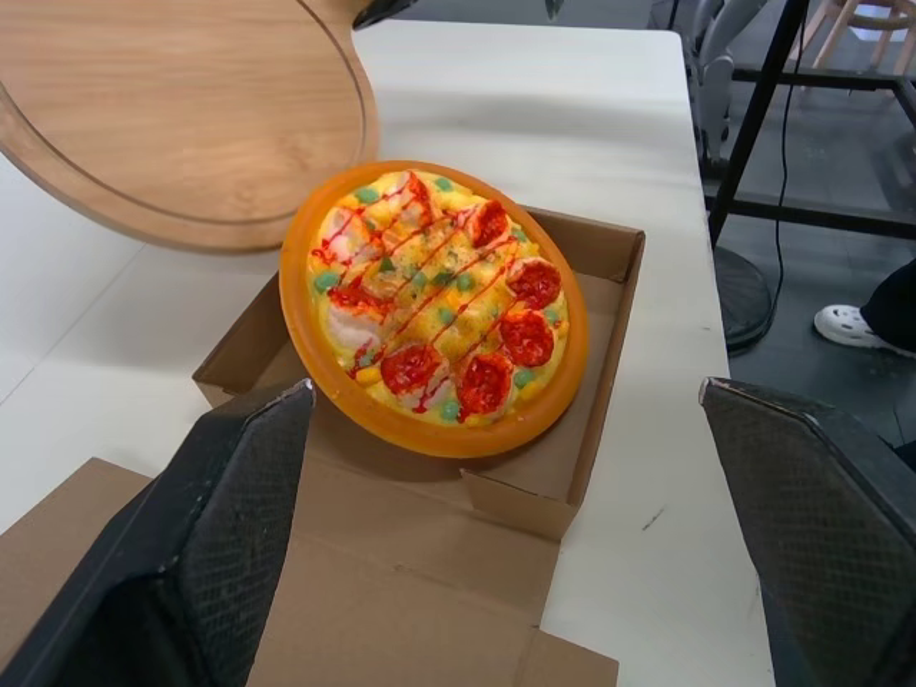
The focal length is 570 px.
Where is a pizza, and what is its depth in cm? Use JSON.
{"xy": [435, 302], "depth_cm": 27.4}
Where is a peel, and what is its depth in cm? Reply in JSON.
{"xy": [186, 115], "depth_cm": 28.4}
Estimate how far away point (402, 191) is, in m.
0.290
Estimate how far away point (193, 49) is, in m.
0.298
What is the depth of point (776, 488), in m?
0.078
